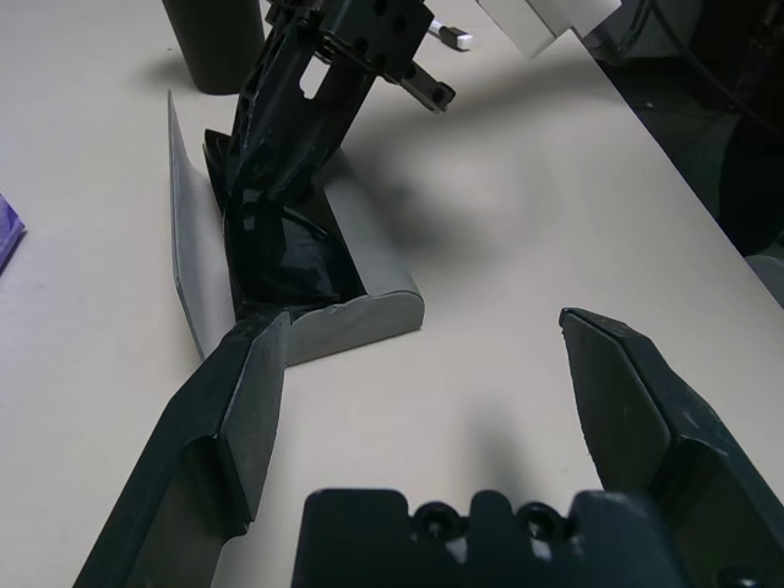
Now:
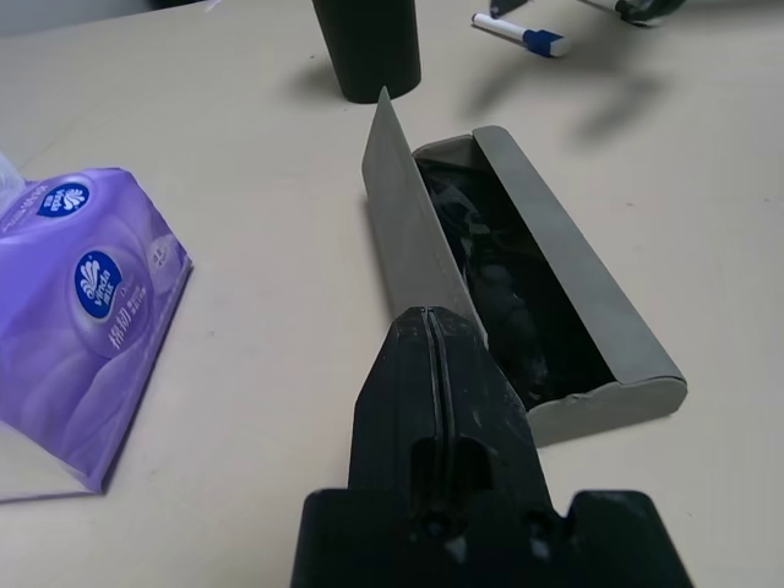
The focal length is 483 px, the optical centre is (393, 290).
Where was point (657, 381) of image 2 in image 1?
[397, 294]
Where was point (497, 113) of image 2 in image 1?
hidden
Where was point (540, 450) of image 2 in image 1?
[319, 358]
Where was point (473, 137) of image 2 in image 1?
hidden
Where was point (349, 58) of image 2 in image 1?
[197, 52]
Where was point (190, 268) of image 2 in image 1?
[22, 232]
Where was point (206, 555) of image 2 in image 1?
[17, 461]
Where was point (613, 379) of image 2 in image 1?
[365, 293]
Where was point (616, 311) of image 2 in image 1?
[377, 249]
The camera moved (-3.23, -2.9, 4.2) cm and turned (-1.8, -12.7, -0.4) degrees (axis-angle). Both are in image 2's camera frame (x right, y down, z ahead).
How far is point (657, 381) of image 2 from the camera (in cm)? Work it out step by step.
Match in image 1: (397, 294)
Lens distortion: small
Corrected for the turn = (397, 294) rotated by (1.8, 12.7, 0.4) degrees = (506, 279)
Shift in x = 506 - 657 = -151 px
Pixels from centre = 506 - 393 = 113 px
Depth = (focal length · move right - pixels from centre · move ahead) / shift = (483 · (-3.23) - 113 · 4.2) / (-151) = (-1560.09 - 474.6) / (-151) = -2034.69 / (-151) = 13.5 cm
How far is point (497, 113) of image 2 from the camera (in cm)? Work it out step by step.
Match in image 1: hidden, so can't triangulate
Depth ≈ 29.5 cm
